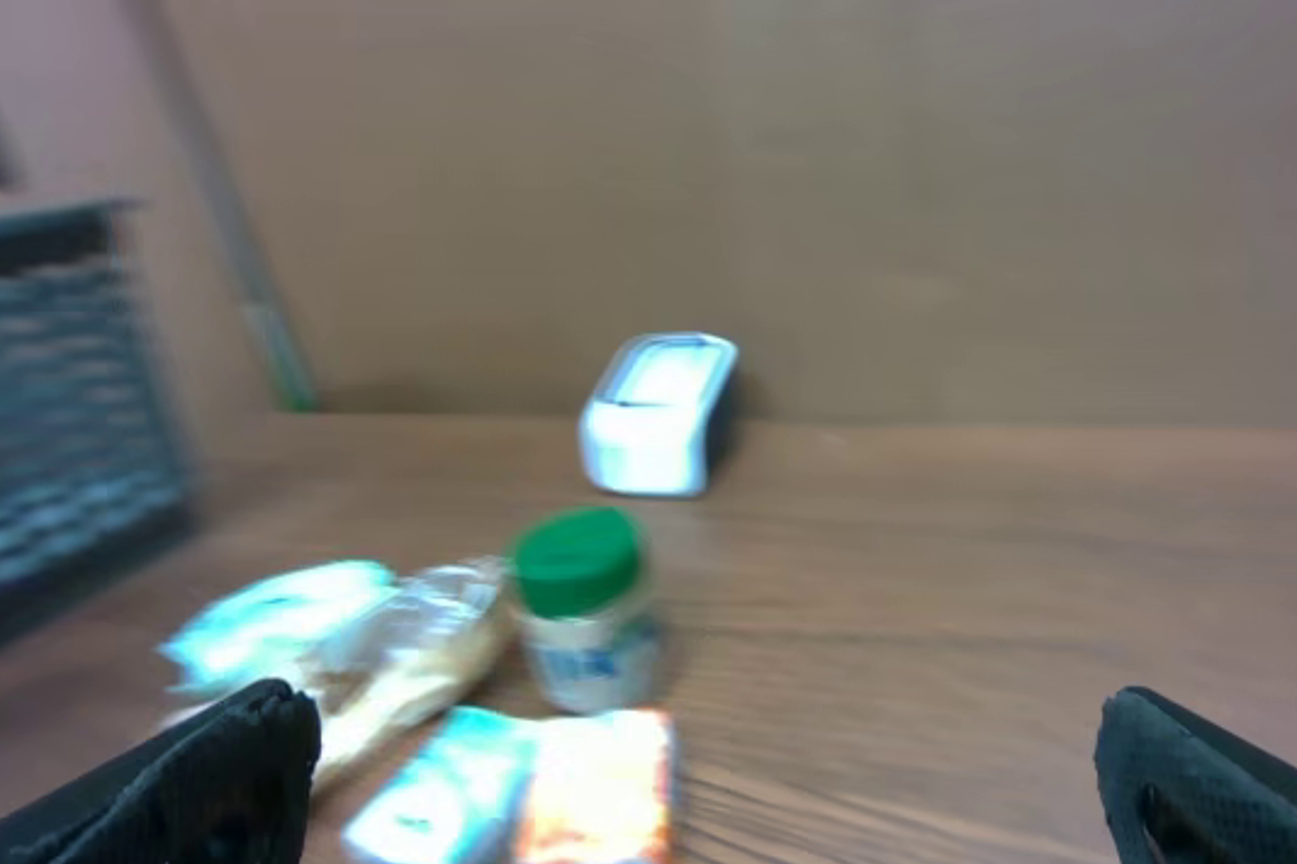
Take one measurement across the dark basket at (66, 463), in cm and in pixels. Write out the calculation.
Actual size: about 29.3 cm
Edge pixels: (69, 208), (69, 602)
Apparent size = 602 - 208 = 394 px
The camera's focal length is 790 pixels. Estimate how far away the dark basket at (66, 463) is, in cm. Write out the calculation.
Depth = focal length * actual size / apparent size = 790 * 29.3 / 394 = 58.7 cm
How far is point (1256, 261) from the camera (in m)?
0.498
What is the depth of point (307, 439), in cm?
88.8
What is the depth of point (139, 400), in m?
0.624
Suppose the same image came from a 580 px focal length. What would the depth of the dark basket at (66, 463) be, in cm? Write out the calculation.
Depth = focal length * actual size / apparent size = 580 * 29.3 / 394 = 43.1 cm
